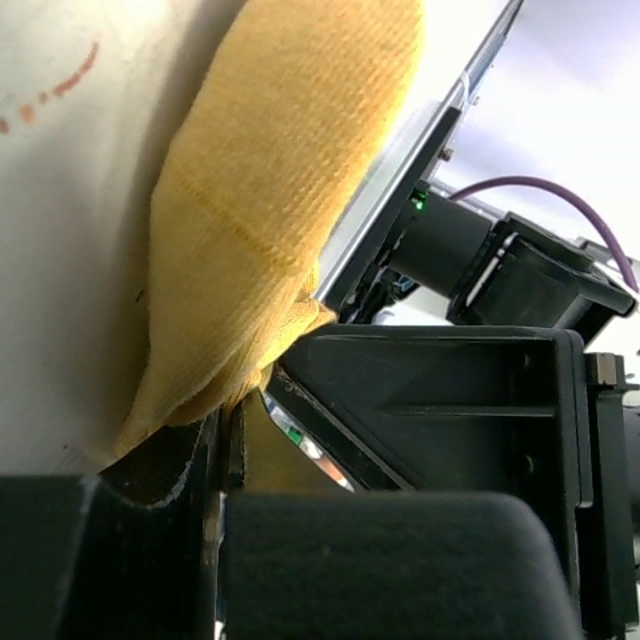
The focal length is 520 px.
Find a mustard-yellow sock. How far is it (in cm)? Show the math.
Location: (279, 139)
Endpoints: (156, 189), (322, 245)
Size in the image = √((322 - 156)² + (245 - 189)²) = 175 px
Real size ≈ 2.5 cm
Distance from the camera = focal length · real size / size in the image = 520 · 2.5 / 175 = 7.4 cm
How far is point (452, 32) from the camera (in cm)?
24.7
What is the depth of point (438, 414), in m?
0.149
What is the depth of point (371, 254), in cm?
33.5
